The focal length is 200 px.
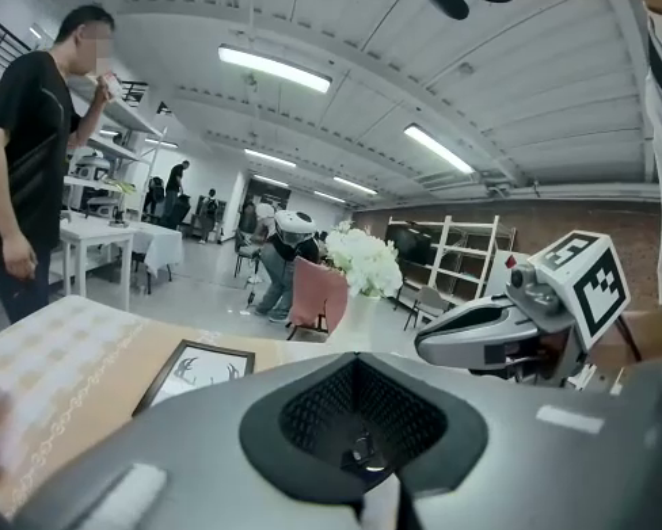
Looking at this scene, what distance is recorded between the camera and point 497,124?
1690 mm

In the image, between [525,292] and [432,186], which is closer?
[525,292]

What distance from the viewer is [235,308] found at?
242.9 centimetres

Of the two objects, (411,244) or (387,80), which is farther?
(411,244)

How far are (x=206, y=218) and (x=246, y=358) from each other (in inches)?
230.48

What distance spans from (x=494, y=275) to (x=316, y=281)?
258.7 centimetres

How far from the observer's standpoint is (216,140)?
4.325 meters

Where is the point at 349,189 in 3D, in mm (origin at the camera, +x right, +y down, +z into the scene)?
(447, -1954, 5025)

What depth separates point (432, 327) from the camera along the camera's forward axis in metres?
0.185

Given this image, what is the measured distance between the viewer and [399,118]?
2395 millimetres

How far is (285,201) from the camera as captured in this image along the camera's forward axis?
203.91 inches

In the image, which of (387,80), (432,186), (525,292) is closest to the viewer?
(525,292)

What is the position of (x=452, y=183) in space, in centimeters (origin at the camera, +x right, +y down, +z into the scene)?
(226.7, -153.5, 327.4)

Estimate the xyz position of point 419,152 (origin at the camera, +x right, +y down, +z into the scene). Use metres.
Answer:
(1.550, -2.012, 3.120)

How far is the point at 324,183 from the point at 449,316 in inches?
207.82

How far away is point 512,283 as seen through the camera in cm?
15.9

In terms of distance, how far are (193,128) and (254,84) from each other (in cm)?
311.9

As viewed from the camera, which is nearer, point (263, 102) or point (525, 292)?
point (525, 292)

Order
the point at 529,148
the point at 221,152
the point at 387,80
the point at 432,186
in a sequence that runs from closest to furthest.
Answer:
the point at 387,80 < the point at 529,148 < the point at 432,186 < the point at 221,152

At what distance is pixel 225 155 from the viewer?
15.734 ft

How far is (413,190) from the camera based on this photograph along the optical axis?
14.966 feet

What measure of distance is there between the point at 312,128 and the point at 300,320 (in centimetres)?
334.4

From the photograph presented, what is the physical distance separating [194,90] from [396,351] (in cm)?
519.4
